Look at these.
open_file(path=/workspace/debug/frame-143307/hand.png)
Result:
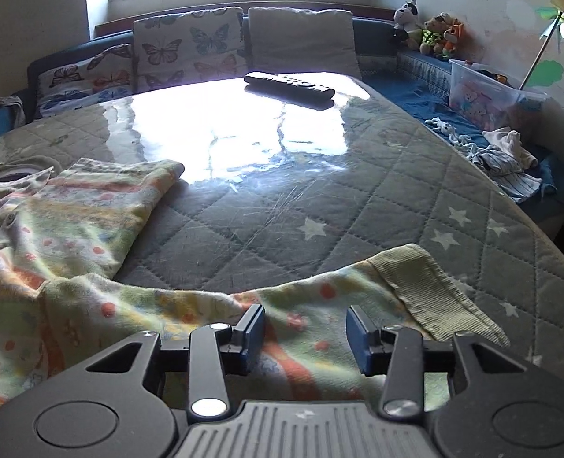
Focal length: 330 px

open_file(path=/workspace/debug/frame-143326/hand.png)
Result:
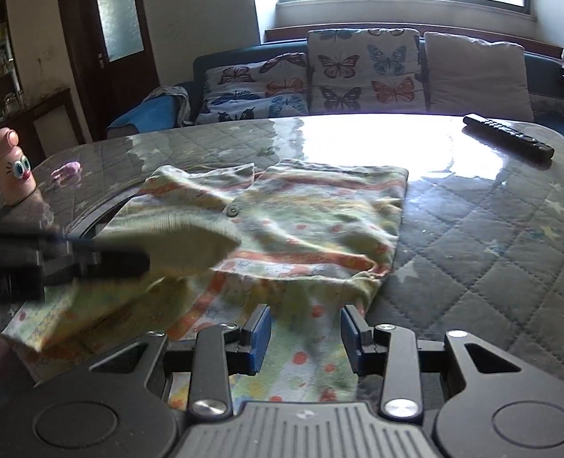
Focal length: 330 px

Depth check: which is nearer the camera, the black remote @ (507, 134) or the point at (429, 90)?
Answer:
black remote @ (507, 134)
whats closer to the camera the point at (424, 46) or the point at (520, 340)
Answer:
point at (520, 340)
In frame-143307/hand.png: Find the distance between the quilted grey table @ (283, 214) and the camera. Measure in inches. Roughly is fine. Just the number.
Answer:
10
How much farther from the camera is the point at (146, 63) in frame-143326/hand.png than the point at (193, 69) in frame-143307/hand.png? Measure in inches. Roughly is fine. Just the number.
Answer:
24
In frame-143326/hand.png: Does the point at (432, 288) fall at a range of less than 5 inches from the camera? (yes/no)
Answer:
No.
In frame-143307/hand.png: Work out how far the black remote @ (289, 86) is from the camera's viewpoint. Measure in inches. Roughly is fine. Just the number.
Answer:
19
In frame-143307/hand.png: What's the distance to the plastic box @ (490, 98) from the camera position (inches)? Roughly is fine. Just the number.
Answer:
42
